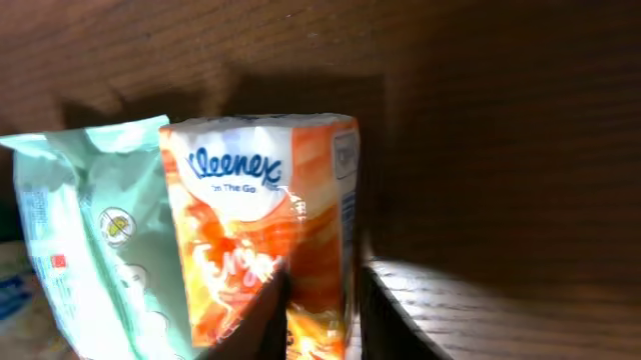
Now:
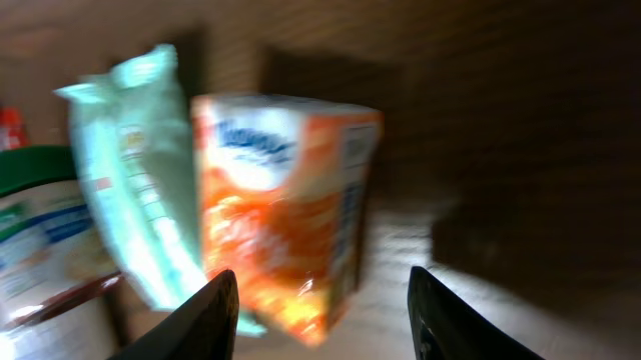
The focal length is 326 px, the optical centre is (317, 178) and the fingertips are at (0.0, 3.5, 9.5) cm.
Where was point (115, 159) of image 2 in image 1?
[84, 238]
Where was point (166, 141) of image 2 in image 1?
[154, 220]
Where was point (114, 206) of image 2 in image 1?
[76, 289]
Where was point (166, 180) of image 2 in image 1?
[155, 267]
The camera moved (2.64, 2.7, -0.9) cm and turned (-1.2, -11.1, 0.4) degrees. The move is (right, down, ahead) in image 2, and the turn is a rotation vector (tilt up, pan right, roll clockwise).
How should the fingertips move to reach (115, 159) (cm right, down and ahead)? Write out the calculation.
Match in image 1: (84, 238)
Lens distortion: small
Without the rotation = (84, 238) rotated by (1.2, 11.1, -0.4) degrees = (170, 226)
Parallax in y = 226 - 159 = 67 px
Pixels from centre = 226 - 178 = 48 px
Depth = (focal length × move down - pixels from centre × move ahead) / parallax = (326 × 2.7 - 48 × (-0.9)) / 67 = (880.2 - (-43.2)) / 67 = 923.4 / 67 = 13.8 cm
Right of the camera = (x - centre x) × depth / focal length = (115 - 317) × 13.8 / 326 = -8.6 cm
Down from the camera = (y - centre y) × depth / focal length = (159 - 178) × 13.8 / 326 = -0.8 cm
From the fingertips = (right, down, depth) - fingertips = (-8.6, -0.8, 13.8) - (0.0, 3.5, 9.5) = (-8.6, -4.3, 4.3) cm
Would the fingertips close on that exact spot? no
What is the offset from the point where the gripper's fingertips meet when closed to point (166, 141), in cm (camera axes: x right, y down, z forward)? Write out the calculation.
Match in image 1: (154, 220)
Lens distortion: small
Without the rotation = (154, 220) rotated by (1.2, 11.1, -0.4) degrees = (227, 211)
Parallax in y = 211 - 141 = 70 px
Pixels from centre = 211 - 178 = 33 px
Depth = (focal length × move down - pixels from centre × move ahead) / parallax = (326 × 2.7 - 33 × (-0.9)) / 70 = (880.2 - (-29.7)) / 70 = 909.9 / 70 = 13.0 cm
Right of the camera = (x - centre x) × depth / focal length = (166 - 317) × 13.0 / 326 = -6.0 cm
Down from the camera = (y - centre y) × depth / focal length = (141 - 178) × 13.0 / 326 = -1.5 cm
From the fingertips = (right, down, depth) - fingertips = (-6.0, -1.5, 13.0) - (0.0, 3.5, 9.5) = (-6.0, -5.0, 3.5) cm
Would the fingertips close on that exact spot? no
